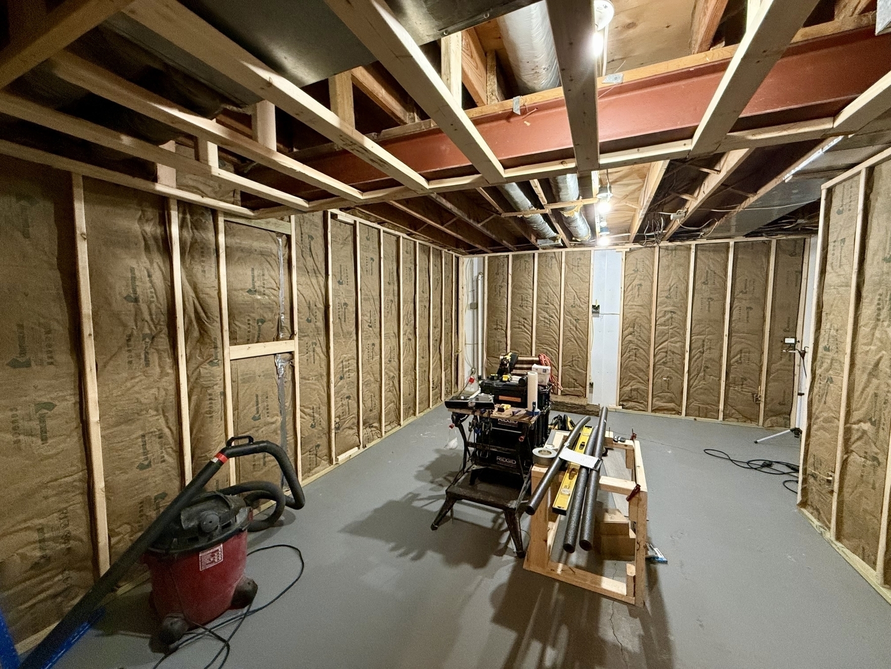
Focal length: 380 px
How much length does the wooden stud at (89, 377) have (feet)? 6.3
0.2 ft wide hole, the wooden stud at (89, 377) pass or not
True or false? true
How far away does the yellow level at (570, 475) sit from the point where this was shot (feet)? 7.3
